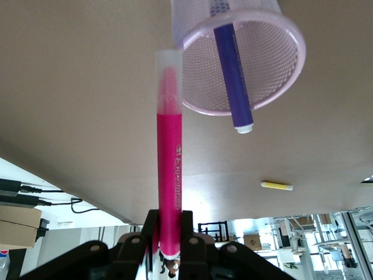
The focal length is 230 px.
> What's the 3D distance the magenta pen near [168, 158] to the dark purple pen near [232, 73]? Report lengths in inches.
3 in
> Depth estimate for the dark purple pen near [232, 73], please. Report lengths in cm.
16 cm
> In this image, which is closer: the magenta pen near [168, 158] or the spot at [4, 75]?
The magenta pen near [168, 158]
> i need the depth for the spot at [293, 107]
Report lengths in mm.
351 mm
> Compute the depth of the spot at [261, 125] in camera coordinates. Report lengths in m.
0.39 m
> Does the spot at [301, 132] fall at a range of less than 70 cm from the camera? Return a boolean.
True
